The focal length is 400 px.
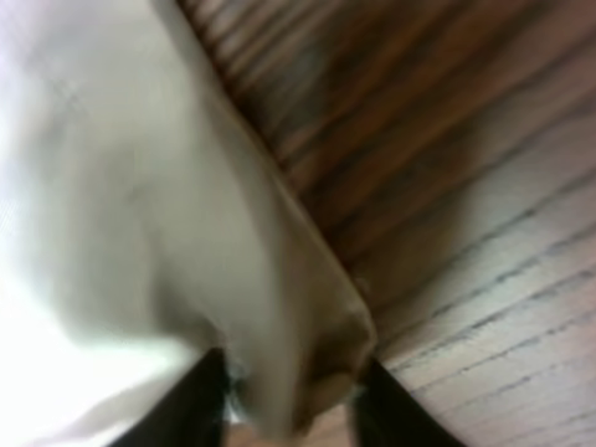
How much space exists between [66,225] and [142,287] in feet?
0.07

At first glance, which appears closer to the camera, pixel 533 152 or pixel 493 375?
pixel 533 152

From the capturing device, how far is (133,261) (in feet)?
0.28

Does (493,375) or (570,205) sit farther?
(493,375)

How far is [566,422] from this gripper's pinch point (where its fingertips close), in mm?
69

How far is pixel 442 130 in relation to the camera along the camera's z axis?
7.1 centimetres

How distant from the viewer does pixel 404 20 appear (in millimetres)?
64

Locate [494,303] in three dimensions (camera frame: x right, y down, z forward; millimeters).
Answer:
(41, 17, 86)

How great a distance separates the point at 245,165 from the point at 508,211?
5.0 cm

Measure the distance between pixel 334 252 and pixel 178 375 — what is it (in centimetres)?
4.9

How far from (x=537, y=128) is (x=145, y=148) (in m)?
0.07

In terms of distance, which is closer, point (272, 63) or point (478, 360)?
point (272, 63)

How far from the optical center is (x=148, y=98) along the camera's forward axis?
0.228ft

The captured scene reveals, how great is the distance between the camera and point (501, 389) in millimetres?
96

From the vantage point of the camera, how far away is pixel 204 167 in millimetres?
74

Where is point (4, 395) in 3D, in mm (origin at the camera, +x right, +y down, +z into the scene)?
(-85, 50, 113)

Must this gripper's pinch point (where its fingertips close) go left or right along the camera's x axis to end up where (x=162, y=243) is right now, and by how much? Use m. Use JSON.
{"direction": "left", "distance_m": 0.025}

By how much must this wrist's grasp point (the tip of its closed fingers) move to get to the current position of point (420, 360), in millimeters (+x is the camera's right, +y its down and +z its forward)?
(31, -2, 0)

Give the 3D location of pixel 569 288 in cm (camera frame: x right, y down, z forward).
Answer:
(5.5, 1.3, 8.2)

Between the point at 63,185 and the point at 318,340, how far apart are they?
61 millimetres

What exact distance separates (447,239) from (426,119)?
24mm

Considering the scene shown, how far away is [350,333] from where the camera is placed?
88mm

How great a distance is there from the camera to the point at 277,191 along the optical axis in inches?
2.97

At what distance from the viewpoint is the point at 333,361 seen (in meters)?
0.09
